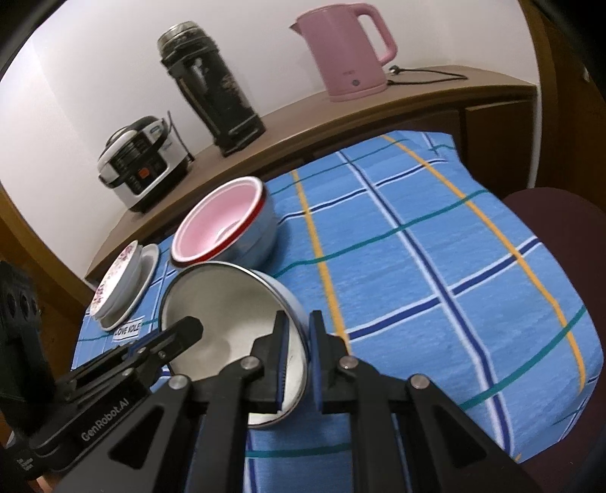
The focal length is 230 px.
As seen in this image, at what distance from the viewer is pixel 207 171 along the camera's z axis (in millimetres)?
428

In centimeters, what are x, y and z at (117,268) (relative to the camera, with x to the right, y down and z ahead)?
(-39.0, 2.0, 39.8)

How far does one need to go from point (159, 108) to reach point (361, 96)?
0.635m

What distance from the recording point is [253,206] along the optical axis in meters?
0.193

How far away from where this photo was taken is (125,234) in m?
0.468

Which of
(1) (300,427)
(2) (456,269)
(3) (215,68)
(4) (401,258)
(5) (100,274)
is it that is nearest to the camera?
(1) (300,427)

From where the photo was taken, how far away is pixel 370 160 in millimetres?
284

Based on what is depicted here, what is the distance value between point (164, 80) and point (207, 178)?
0.502 m

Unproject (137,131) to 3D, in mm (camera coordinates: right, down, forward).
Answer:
(-351, -284, 368)

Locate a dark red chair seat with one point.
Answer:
[560,227]

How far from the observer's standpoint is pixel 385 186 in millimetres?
241

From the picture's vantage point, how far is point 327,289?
0.187 meters

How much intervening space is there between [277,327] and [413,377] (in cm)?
6.2

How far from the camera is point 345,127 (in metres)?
0.339

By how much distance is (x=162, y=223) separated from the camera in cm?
42.2

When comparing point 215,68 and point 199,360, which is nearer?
point 199,360

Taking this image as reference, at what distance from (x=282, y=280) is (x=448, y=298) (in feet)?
0.465

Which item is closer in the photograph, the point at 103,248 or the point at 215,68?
the point at 215,68
